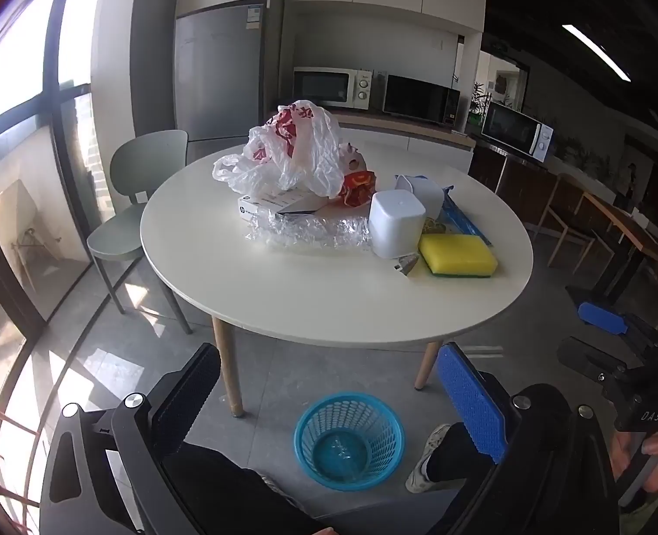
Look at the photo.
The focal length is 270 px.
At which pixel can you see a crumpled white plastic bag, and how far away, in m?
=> [289, 150], 0.30 metres
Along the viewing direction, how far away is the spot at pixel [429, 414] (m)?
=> around 0.82 metres
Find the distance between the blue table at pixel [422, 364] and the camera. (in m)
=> I can't see the blue table here.
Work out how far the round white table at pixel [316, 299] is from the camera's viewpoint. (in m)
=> around 0.25 metres
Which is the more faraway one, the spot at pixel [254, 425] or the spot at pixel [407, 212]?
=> the spot at pixel [254, 425]
